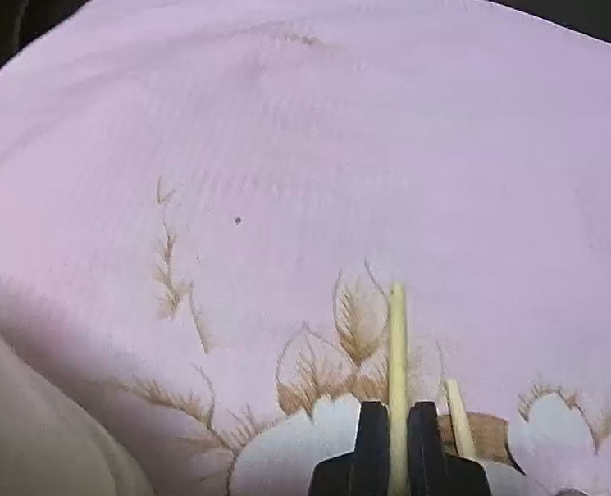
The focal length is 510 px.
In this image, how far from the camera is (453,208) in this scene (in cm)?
18.2

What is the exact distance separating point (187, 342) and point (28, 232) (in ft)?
0.258

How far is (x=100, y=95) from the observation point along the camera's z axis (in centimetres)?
20.6

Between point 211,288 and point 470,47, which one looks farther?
point 470,47

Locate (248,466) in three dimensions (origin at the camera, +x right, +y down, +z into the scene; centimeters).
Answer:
(-1.7, 5.8, 12.6)

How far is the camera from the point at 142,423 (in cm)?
13.3

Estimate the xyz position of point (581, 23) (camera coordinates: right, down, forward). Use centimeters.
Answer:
(55.5, -49.2, 87.3)

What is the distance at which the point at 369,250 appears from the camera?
0.552ft

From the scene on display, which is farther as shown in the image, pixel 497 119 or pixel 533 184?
pixel 497 119

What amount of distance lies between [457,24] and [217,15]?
135 millimetres

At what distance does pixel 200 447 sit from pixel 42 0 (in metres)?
0.762

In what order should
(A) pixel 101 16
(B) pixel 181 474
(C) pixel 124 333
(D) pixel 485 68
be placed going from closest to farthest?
1. (B) pixel 181 474
2. (C) pixel 124 333
3. (D) pixel 485 68
4. (A) pixel 101 16

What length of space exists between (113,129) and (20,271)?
0.226ft

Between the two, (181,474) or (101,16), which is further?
(101,16)

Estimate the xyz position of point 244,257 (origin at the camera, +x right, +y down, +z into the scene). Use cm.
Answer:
(-2.0, 0.3, 16.4)

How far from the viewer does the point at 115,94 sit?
20.6cm

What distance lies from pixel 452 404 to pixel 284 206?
0.088 metres

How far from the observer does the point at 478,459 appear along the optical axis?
0.410 feet

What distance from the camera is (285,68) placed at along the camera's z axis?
22.1cm

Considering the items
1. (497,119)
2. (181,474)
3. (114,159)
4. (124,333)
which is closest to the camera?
(181,474)

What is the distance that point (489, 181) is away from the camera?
0.628ft

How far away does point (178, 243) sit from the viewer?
6.55 inches
